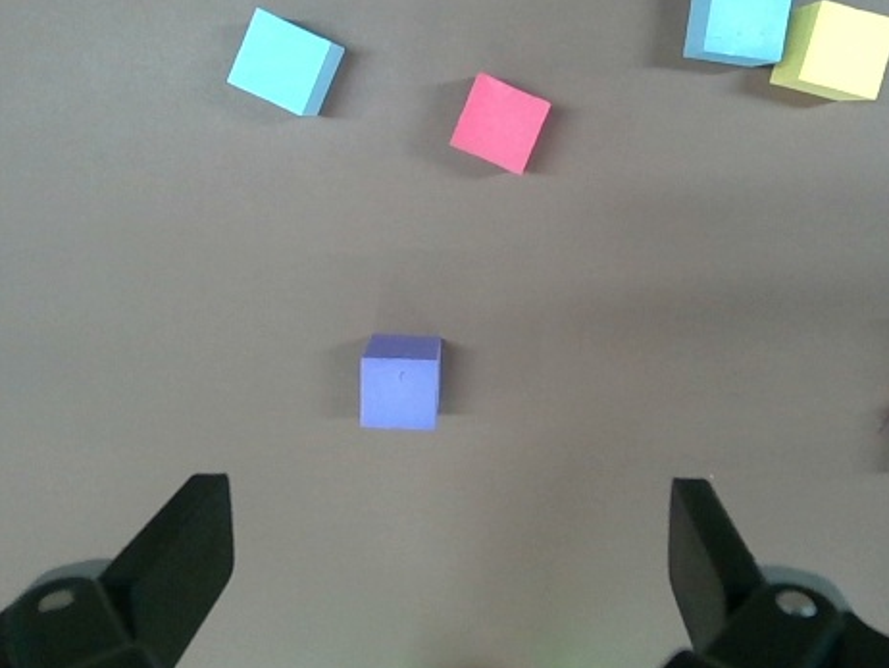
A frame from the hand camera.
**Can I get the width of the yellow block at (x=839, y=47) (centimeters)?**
Close to 7.4 centimeters.

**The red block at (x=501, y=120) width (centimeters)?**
5.7 centimeters

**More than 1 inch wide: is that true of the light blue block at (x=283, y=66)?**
yep

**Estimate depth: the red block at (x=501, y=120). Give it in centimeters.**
I'd estimate 55.8 centimeters.

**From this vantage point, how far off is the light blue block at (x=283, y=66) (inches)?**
Roughly 21.6 inches from the viewpoint.

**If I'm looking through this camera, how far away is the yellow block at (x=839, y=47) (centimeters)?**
Looks like 55.3 centimeters.

